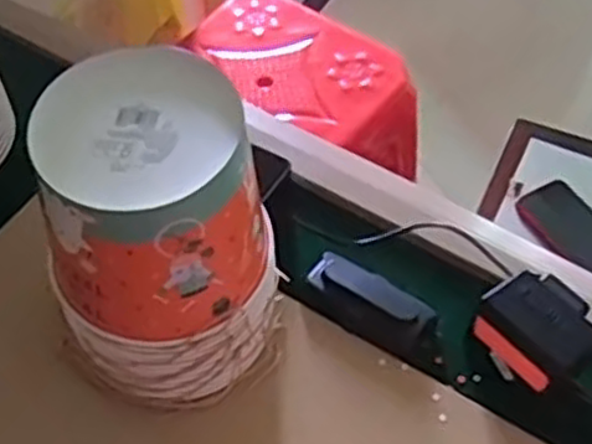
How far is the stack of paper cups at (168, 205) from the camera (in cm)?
56.5
